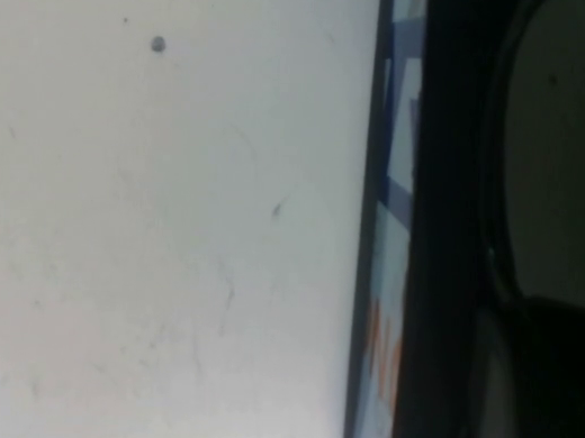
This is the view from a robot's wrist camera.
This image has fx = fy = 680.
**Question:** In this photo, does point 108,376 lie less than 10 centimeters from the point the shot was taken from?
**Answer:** No

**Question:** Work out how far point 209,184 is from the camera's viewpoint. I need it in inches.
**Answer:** 6.3 inches

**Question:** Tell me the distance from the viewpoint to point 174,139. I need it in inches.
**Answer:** 6.3 inches

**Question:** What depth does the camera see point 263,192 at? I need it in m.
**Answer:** 0.160 meters

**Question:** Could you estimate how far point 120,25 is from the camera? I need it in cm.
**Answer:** 15.5 centimeters

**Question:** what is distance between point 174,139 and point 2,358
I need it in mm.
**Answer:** 67 millimeters

